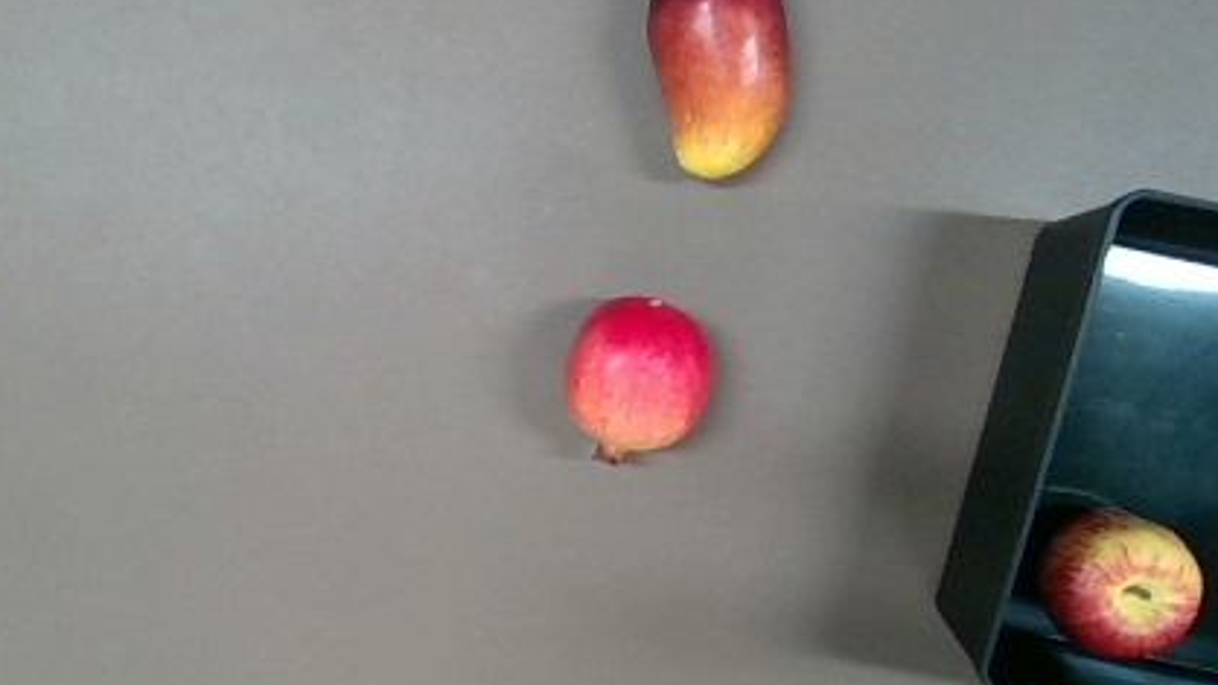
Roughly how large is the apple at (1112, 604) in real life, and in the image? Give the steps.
True span ≈ 7.2 cm
Endpoints: (1095, 654), (1143, 520)
Span in pixels = √((1143 − 1095)² + (654 − 520)²) = 142 px
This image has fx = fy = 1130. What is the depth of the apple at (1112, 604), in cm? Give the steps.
Distance = focal length × true span ÷ span in pixels = 1130 × 7.2 ÷ 142 = 57.3 cm
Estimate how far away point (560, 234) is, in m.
0.61
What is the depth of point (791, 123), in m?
0.60
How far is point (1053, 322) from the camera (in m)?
0.54
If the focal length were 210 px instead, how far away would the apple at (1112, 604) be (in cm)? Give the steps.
Distance = focal length × true span ÷ span in pixels = 210 × 7.2 ÷ 142 = 10.6 cm
